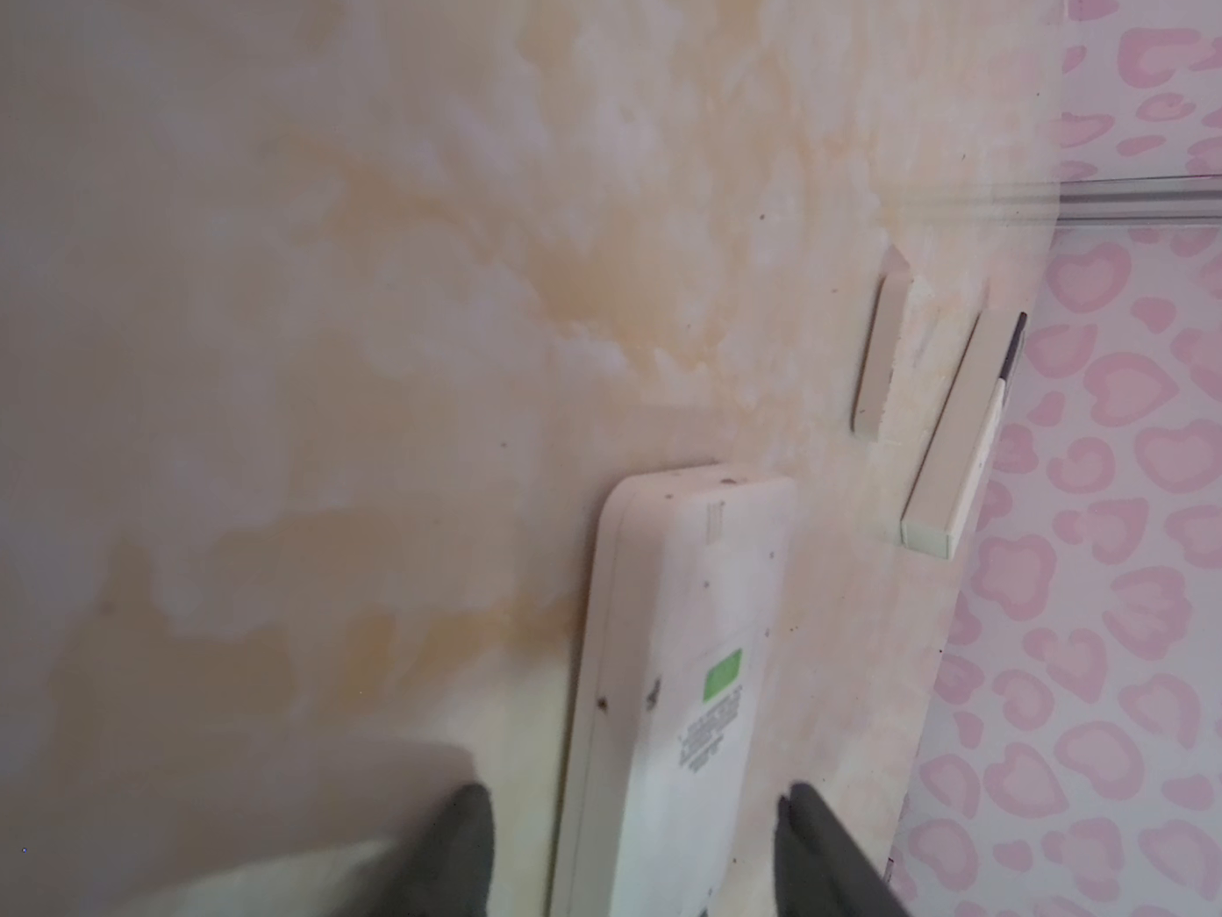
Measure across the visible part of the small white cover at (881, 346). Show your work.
True span ≈ 6.6 cm
Edges: (863, 438), (901, 254)
Span in pixels = sqrt((901 - 863)^2 + (438 - 254)^2) = 188 px
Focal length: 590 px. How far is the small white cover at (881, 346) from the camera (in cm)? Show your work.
Depth = focal length * true span / span in pixels = 590 * 6.6 / 188 = 20.7 cm
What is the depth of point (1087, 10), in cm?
42.4
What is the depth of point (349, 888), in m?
0.081
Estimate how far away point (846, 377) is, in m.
0.197
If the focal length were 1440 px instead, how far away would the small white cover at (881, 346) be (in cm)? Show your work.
Depth = focal length * true span / span in pixels = 1440 * 6.6 / 188 = 50.6 cm
